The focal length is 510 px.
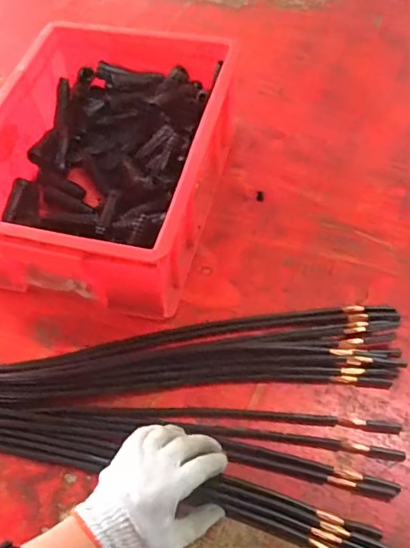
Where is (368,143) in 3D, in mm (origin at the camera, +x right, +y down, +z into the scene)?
(247, -195, 811)

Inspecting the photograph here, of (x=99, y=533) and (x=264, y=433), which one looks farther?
(x=264, y=433)

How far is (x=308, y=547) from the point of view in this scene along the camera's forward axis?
0.512 metres

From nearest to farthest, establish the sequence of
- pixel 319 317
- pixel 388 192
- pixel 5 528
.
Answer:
pixel 5 528, pixel 319 317, pixel 388 192

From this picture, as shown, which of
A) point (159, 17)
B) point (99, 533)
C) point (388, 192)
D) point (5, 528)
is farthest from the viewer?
point (159, 17)

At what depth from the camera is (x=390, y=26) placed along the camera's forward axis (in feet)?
3.266

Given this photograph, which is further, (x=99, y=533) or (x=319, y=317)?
(x=319, y=317)

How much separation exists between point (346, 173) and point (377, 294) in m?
0.204

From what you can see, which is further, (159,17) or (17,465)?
(159,17)

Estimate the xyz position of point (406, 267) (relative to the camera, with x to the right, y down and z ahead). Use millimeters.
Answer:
(262, -7, 685)

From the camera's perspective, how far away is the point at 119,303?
2.159 feet

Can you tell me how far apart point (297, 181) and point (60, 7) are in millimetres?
657

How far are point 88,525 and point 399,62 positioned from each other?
0.895 metres

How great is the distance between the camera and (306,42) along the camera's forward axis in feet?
3.207

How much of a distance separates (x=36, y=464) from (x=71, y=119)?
0.522 m

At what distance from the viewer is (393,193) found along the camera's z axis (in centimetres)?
75.8

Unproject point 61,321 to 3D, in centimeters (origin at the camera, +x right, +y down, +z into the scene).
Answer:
(-18.5, 6.2, 65.0)

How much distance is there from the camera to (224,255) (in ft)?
2.334

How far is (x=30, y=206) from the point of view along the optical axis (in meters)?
0.746

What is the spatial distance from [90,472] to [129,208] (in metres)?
0.346

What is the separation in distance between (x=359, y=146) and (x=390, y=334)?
12.59 inches

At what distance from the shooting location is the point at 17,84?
0.727 m

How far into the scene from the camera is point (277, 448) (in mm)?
556
